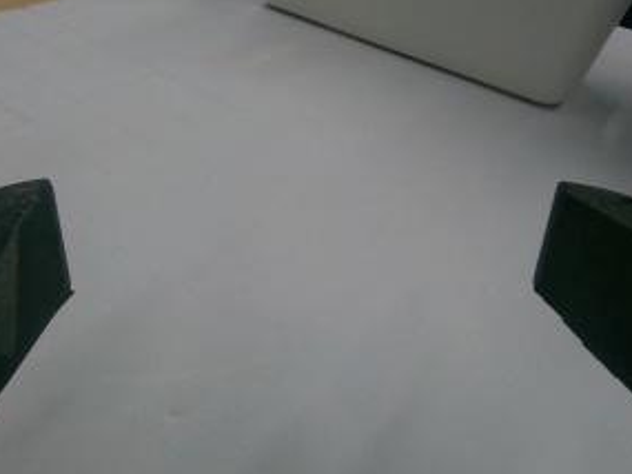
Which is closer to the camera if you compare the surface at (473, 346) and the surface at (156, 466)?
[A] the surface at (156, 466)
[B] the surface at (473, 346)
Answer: A
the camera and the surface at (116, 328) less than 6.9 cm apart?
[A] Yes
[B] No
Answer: B
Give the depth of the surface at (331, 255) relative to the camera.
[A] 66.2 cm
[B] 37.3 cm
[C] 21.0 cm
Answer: C
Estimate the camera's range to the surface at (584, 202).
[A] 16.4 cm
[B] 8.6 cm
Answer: B
